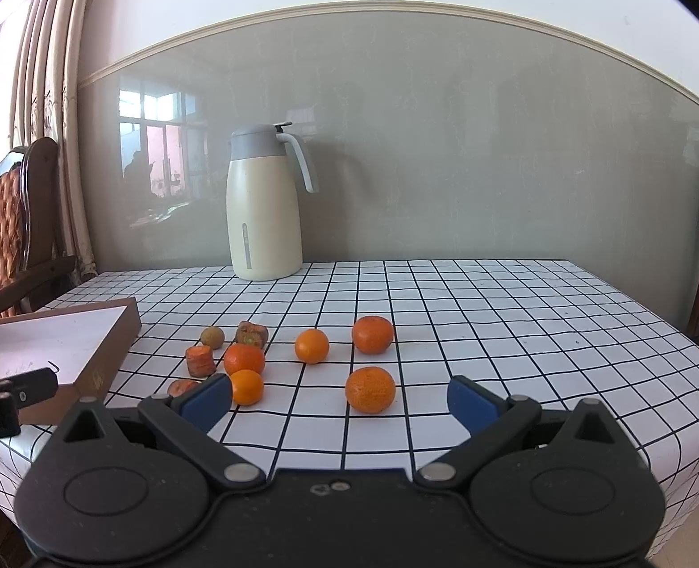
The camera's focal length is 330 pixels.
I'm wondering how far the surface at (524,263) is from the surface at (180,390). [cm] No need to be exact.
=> about 65cm
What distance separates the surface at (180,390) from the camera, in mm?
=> about 230mm
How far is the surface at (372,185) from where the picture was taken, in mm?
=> about 651mm
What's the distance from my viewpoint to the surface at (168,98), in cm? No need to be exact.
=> about 60cm
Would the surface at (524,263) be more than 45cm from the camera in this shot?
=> yes
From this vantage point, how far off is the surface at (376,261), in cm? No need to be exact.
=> about 70cm
